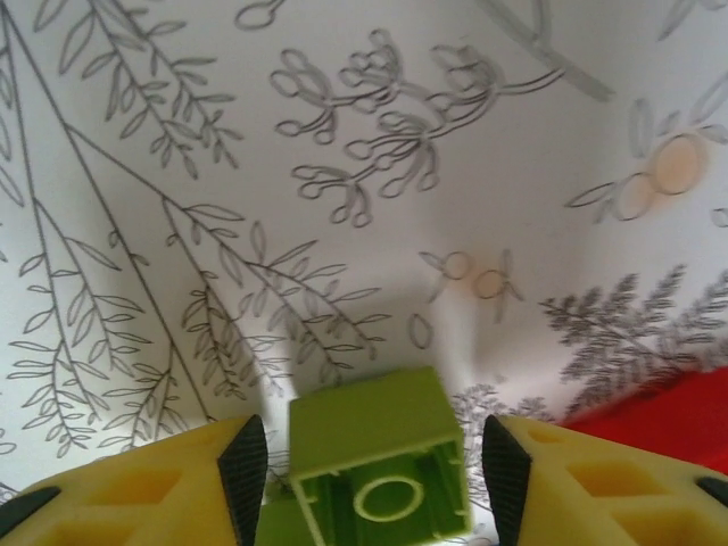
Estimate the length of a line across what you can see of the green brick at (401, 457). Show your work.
Physical size ≈ 3.1 cm
Endpoints: (289, 467), (463, 453)
Size in the image = √((463 − 289)² + (467 − 453)²) = 175 px
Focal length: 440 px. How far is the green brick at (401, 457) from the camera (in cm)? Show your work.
Distance = focal length × physical size / size in the image = 440 × 3.1 / 175 = 7.8 cm
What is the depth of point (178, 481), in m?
0.07
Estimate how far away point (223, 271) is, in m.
0.08
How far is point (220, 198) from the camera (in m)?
0.07
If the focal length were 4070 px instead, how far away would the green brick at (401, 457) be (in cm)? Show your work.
Distance = focal length × physical size / size in the image = 4070 × 3.1 / 175 = 72.1 cm
